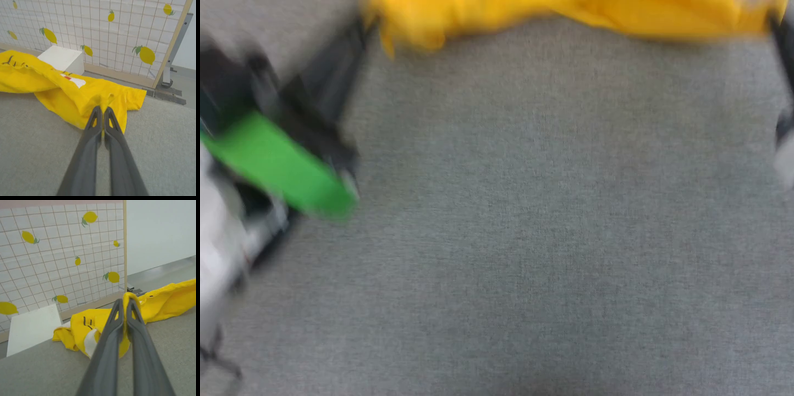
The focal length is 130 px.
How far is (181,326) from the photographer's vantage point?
27.2cm

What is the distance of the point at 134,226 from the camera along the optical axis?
0.91 m

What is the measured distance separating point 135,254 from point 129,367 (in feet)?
3.18

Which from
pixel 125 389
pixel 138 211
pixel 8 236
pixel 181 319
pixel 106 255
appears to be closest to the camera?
pixel 125 389

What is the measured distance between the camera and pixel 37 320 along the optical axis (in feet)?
2.31

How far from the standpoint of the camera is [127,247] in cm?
97.0

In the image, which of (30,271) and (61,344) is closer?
(61,344)

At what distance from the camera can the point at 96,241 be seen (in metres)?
0.70

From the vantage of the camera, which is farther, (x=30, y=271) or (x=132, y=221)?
(x=132, y=221)

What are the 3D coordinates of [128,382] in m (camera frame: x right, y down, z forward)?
(0.048, 0.133, 0.206)

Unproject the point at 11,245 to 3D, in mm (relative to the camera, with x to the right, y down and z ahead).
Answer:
(-348, -214, 580)

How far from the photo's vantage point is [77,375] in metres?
0.23

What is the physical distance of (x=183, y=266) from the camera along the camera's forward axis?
1.33 metres

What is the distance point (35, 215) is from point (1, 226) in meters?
0.13

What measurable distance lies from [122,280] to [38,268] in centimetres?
50.1

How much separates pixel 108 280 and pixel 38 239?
1.406 feet

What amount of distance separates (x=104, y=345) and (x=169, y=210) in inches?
50.19

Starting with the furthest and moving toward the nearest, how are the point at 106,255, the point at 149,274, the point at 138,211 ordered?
the point at 149,274
the point at 138,211
the point at 106,255

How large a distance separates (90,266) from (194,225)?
1.18 m

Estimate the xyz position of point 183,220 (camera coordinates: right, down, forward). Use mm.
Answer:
(752, -699, 1038)

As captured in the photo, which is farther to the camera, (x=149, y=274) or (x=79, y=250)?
(x=149, y=274)

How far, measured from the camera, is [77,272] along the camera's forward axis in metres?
0.75

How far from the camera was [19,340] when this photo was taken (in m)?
0.62
